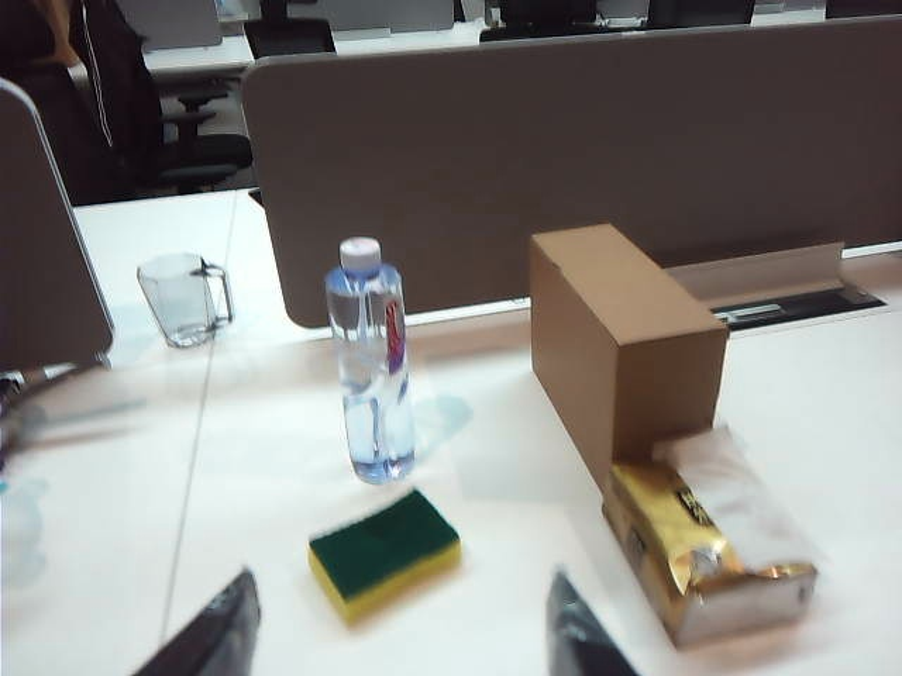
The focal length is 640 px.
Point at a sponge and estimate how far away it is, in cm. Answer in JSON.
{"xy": [386, 554], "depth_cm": 50.2}
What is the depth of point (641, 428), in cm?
53.3
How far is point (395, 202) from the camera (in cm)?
76.9
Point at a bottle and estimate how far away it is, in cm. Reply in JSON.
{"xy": [371, 365], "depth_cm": 54.5}
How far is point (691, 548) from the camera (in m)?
0.454
